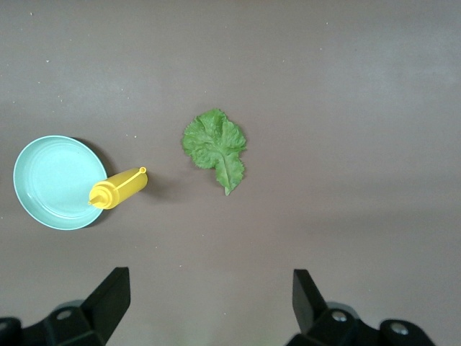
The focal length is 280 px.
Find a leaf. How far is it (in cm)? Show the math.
Pixel: (215, 147)
Opposite edges: (192, 120), (243, 172)
Apparent size = sqrt((243 - 192)^2 + (172 - 120)^2) = 73 px
Physical size: about 14.4 cm
Depth = focal length * physical size / apparent size = 280 * 14.4 / 73 = 55.2 cm
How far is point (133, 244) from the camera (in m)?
0.610
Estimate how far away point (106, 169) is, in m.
0.581
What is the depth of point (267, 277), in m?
0.611
